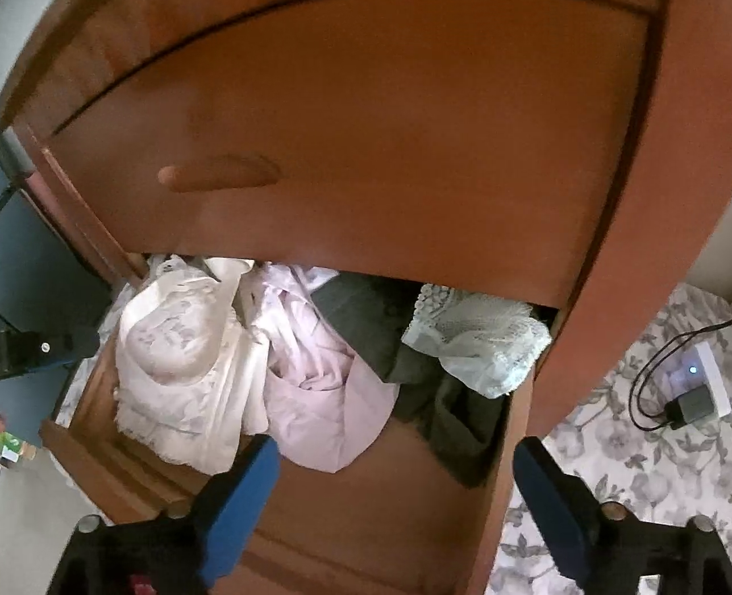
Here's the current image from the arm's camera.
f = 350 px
Give a pixel on a pale lilac garment, and its distance along the optical axis in millimeters. If something is missing from the image, reply "unknown".

<324, 397>, 245 mm

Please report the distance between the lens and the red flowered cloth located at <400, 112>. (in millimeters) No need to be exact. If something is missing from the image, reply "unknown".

unknown

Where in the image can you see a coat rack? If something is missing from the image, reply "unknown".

unknown

Can you see the dark garment?

Yep.

